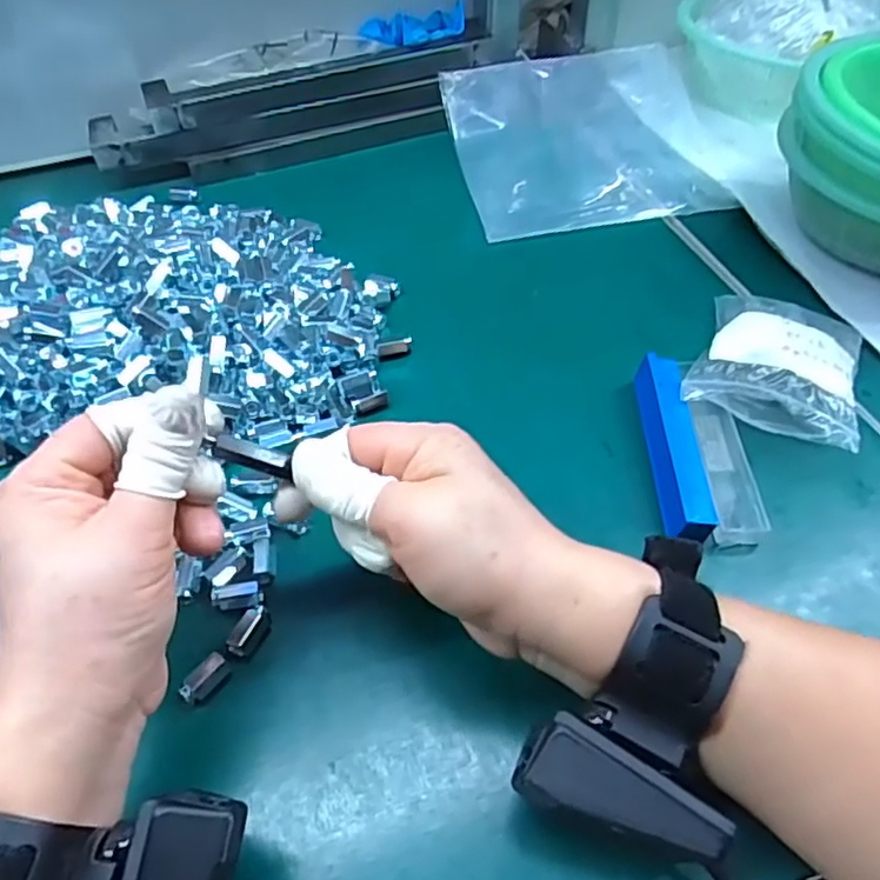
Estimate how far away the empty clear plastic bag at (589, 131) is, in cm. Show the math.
Edges: (455, 149), (690, 114)
Actual span: about 18.5 cm
Apparent span = sqrt((690 - 455)^2 + (149 - 114)^2) = 238 px
Focal length: about 710 px
Distance from the camera = focal length * actual span / apparent span = 710 * 18.5 / 238 = 55.2 cm
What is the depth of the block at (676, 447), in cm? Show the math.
Edges: (650, 353), (698, 542)
Actual span: about 10.0 cm
Apparent span = sqrt((698 - 650)^2 + (542 - 353)^2) = 195 px
Distance from the camera = focal length * actual span / apparent span = 710 * 10.0 / 195 = 36.4 cm
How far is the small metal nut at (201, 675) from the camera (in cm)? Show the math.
Edges: (182, 700), (227, 660)
Actual span: about 2.5 cm
Apparent span = sqrt((227 - 182)^2 + (700 - 660)^2) = 60 px
Distance from the camera = focal length * actual span / apparent span = 710 * 2.5 / 60 = 29.6 cm
